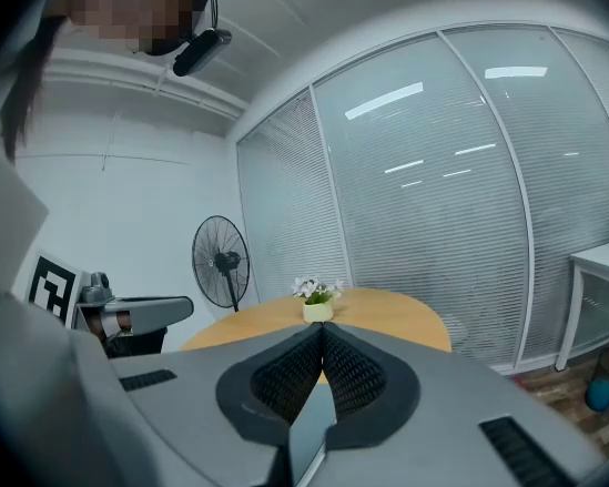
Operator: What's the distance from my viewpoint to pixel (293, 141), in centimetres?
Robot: 125.7 cm
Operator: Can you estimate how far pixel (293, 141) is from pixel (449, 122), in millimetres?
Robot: 1120 mm
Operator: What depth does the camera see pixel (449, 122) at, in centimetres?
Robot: 60.0 cm
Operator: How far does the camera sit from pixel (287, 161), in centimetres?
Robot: 130.6 cm
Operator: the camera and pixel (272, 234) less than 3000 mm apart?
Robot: yes
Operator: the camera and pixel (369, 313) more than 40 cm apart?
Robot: yes
